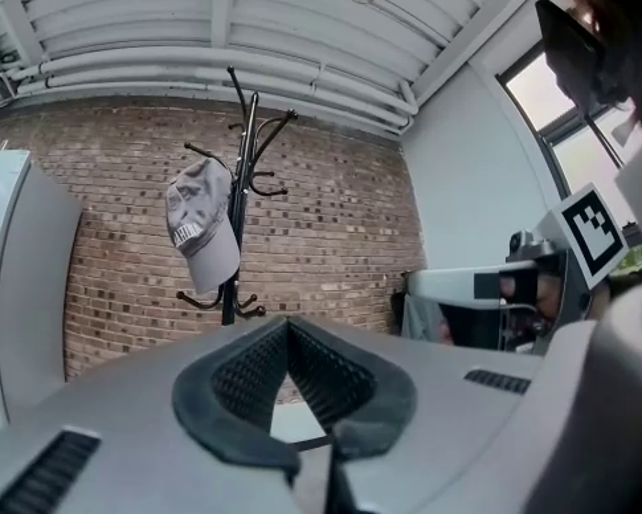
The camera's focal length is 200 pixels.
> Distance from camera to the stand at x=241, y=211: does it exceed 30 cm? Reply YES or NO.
YES.
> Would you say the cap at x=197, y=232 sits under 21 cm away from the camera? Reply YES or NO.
NO.
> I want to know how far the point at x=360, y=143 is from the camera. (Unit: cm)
168.9 cm.
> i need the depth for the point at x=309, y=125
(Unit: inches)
57.8 in.
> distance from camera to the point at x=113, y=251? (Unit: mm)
764 mm.
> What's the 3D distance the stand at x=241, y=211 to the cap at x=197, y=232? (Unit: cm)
19.1 cm.
